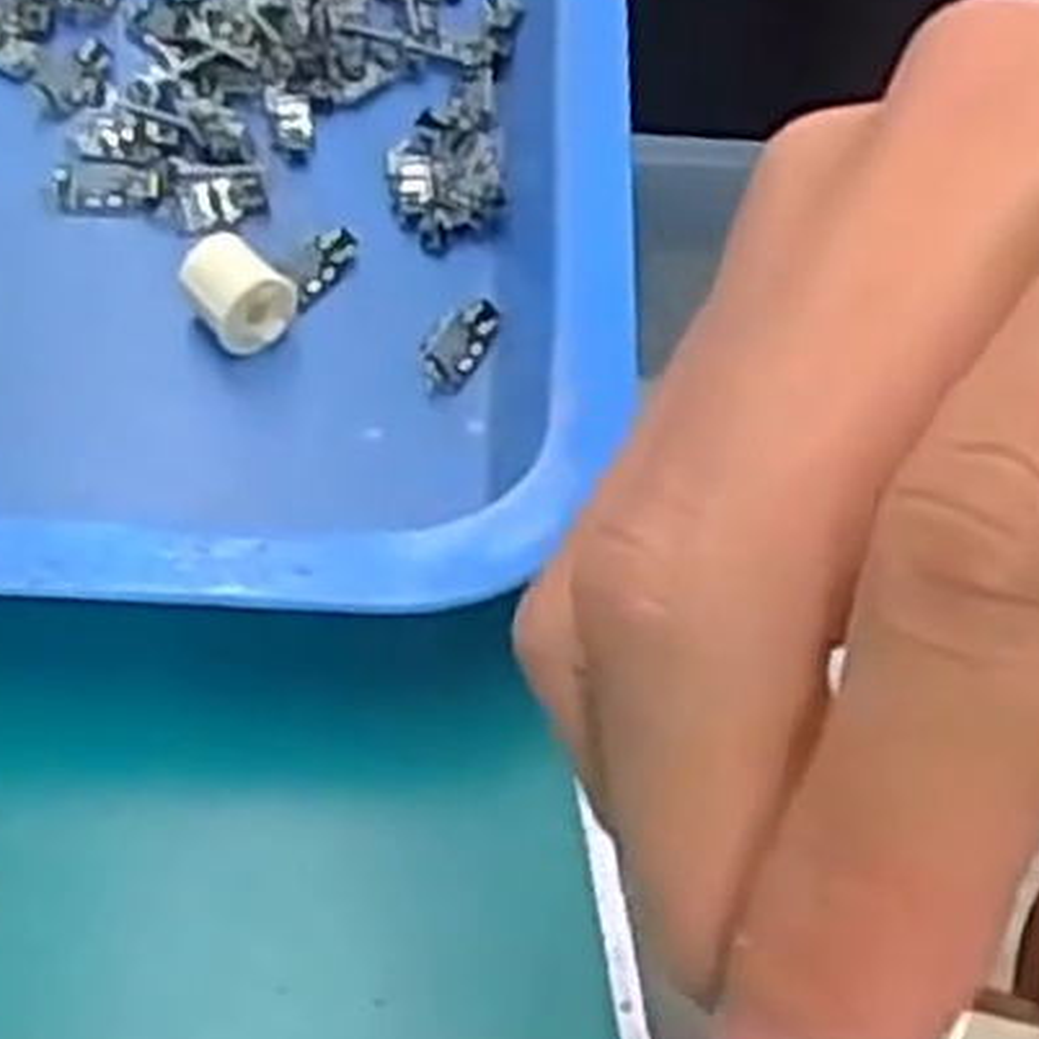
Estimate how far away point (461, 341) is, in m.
0.375
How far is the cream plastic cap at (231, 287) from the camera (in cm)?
37.3
